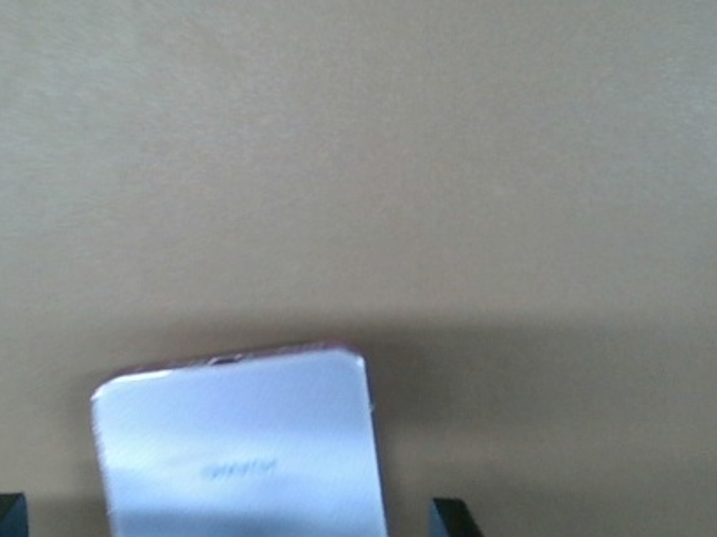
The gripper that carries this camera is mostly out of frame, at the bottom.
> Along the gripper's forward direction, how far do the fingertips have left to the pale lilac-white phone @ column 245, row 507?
1.5 cm
